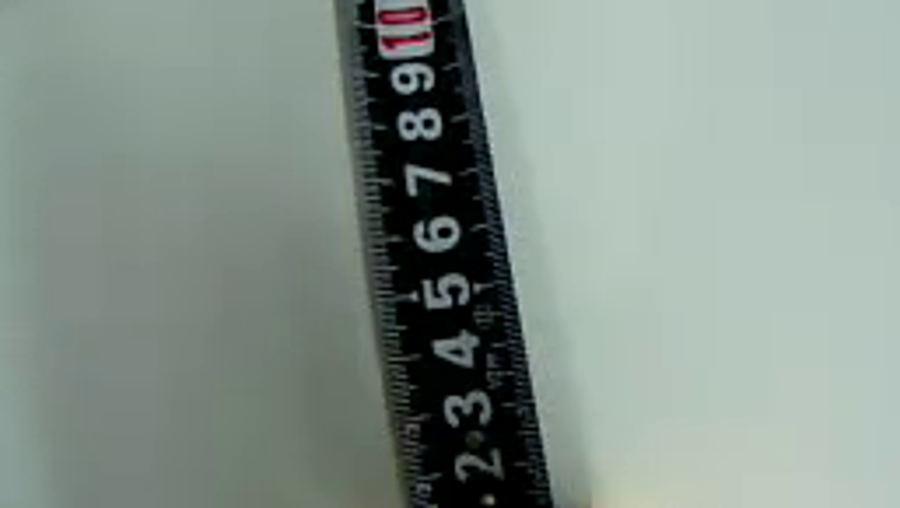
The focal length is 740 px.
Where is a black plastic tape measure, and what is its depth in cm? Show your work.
Pixel: (442, 299)
Opposite edges: (356, 144), (480, 122)
Span in pixels = √((480 - 356)² + (144 - 122)²) = 126 px
True span ≈ 2.1 cm
Distance = focal length × true span / span in pixels = 740 × 2.1 / 126 = 12.3 cm
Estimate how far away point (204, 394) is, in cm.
13.3
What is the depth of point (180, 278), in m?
0.139
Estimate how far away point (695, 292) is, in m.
0.133
